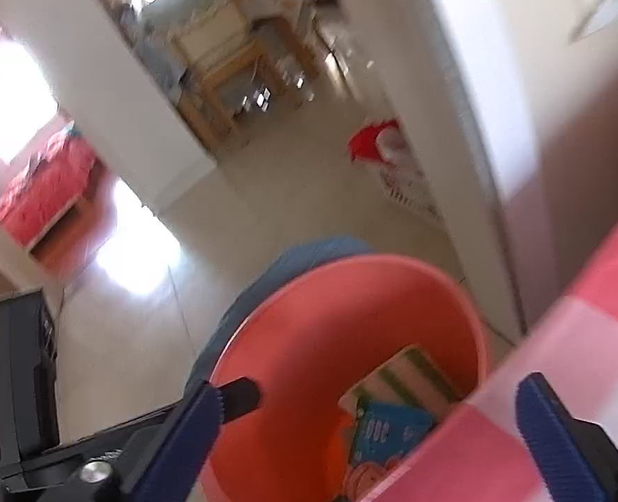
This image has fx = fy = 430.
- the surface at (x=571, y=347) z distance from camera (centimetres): 12.9
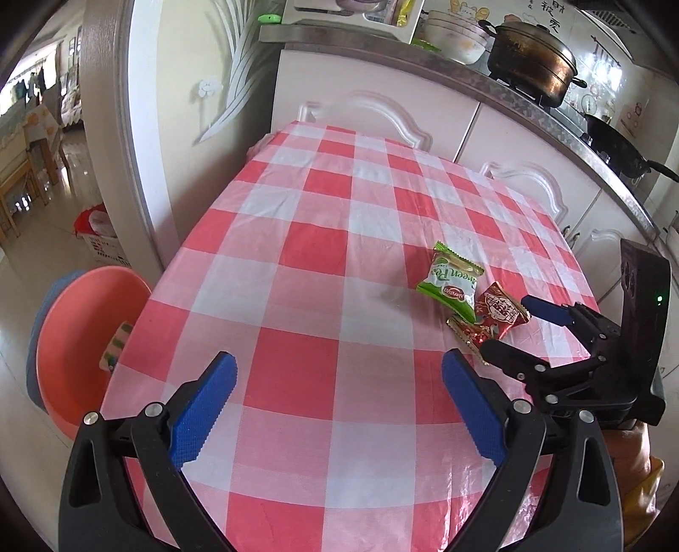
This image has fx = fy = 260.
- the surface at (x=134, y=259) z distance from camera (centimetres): 46.5
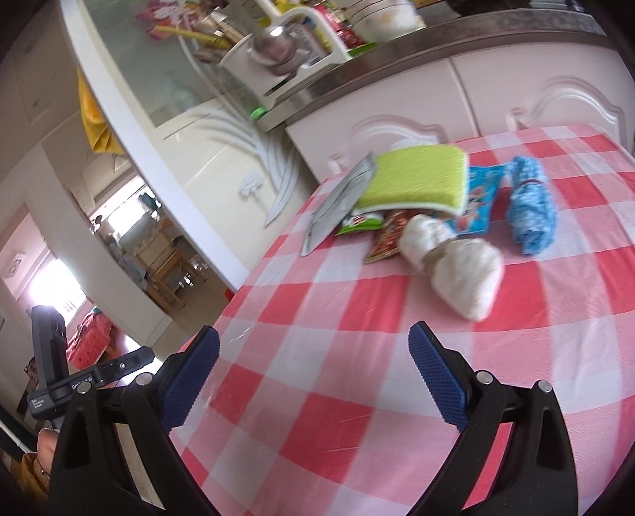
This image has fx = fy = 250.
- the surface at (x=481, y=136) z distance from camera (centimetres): 32.2
